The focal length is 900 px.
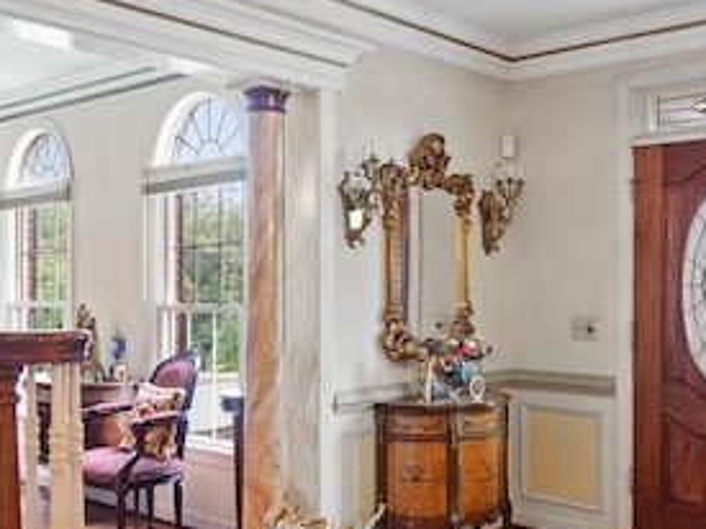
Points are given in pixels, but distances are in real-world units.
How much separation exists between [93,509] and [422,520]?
261 centimetres

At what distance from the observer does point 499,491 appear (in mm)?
4491

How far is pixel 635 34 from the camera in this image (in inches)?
182

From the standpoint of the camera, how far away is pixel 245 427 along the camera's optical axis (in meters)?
4.05

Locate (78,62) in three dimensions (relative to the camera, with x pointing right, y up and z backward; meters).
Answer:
(-1.73, 1.27, -5.88)

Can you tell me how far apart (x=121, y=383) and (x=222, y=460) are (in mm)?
906

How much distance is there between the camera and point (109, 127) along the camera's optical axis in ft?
19.9

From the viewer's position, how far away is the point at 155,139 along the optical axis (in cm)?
573

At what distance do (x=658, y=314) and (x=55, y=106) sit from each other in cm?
432

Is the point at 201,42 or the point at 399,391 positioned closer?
the point at 201,42

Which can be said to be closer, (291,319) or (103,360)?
(291,319)

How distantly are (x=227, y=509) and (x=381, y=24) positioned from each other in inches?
109

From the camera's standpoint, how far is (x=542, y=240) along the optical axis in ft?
16.5

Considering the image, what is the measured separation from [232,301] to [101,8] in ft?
7.66

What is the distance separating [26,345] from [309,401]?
2453 mm

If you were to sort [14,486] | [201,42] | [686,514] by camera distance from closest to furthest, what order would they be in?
[14,486]
[201,42]
[686,514]

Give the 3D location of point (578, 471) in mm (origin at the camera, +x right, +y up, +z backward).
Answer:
(1245, -1138, -4855)

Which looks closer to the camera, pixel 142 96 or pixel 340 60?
pixel 340 60

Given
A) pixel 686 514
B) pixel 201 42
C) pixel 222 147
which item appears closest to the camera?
pixel 201 42

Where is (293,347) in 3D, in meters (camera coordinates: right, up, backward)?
(-0.26, -0.38, -4.07)

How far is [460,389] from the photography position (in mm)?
4543

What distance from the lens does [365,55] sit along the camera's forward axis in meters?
4.36

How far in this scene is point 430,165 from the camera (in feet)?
15.2
